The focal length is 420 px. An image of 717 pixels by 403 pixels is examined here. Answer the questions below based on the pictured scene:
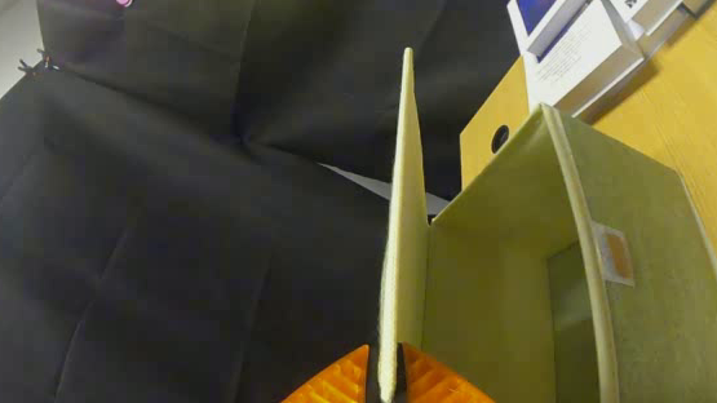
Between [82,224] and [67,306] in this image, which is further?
[82,224]

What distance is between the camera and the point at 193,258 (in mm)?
835

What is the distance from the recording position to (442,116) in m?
0.95

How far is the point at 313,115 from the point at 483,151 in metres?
0.45

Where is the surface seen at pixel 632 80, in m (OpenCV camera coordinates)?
(0.310, -0.155, 0.391)

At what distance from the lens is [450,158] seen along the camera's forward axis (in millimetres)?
1061

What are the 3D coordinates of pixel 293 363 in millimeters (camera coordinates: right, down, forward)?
(-134, 374, 791)

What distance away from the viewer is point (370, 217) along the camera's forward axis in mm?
1067

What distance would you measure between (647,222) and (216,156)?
946 mm

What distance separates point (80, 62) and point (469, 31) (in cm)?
106.1

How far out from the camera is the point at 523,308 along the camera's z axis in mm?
399

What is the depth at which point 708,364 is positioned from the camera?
172mm

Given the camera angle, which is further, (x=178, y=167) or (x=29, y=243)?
(x=178, y=167)

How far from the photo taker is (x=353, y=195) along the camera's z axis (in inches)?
42.74

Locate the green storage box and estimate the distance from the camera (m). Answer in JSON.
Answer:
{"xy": [647, 306], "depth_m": 0.181}

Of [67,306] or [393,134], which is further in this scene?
[393,134]

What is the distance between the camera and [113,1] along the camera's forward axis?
0.81m

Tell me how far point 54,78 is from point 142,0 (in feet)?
1.31
